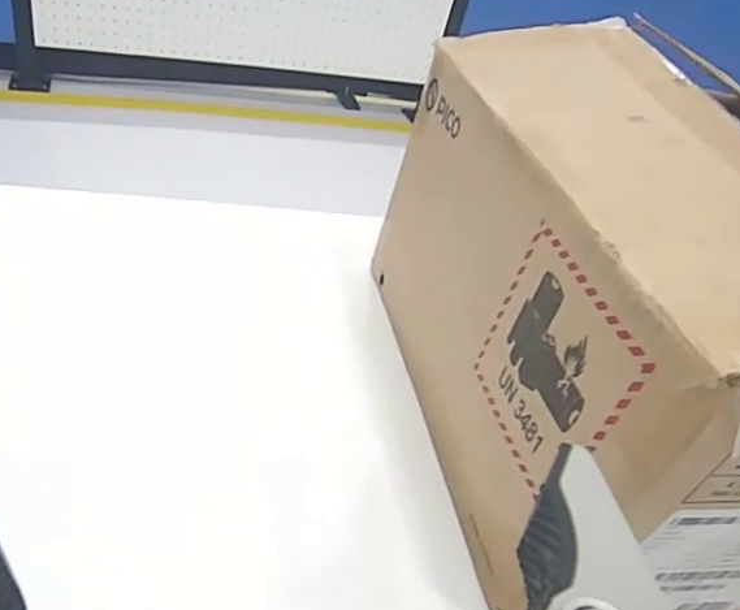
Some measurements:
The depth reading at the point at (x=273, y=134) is 2.3 meters.
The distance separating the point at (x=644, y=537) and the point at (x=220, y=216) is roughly 0.4 meters.
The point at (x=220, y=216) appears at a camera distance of 0.5 meters.
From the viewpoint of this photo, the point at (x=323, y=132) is 2.4 meters away.
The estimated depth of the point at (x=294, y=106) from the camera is 2.5 meters.
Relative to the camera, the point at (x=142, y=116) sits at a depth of 2.1 meters.
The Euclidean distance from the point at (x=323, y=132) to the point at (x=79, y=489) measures 2.2 meters.
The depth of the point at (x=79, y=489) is 0.3 meters.
